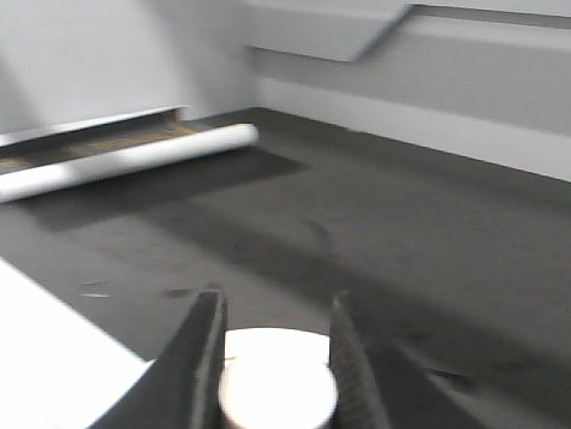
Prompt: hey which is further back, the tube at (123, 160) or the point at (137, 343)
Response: The tube at (123, 160).

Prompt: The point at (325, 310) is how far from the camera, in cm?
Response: It's roughly 54.5 centimetres from the lens.

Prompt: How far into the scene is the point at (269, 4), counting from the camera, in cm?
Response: It's roughly 114.7 centimetres from the lens.

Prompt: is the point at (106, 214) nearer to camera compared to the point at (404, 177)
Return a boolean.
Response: True

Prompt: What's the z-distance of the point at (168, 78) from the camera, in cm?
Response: It's roughly 108.6 centimetres from the lens.

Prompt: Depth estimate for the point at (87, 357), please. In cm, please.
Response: Its depth is about 43.6 centimetres.

